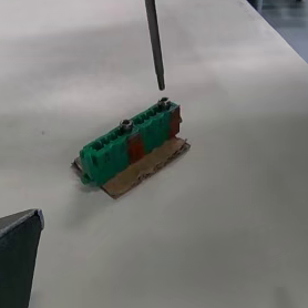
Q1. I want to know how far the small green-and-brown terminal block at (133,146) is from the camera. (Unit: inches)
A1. 6

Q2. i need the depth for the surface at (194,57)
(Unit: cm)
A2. 25

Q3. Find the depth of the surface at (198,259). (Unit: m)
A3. 0.14

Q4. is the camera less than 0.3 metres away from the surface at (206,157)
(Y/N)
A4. Y.

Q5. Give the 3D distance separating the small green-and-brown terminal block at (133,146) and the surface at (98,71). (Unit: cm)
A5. 9

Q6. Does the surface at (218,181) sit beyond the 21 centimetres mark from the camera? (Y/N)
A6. N.

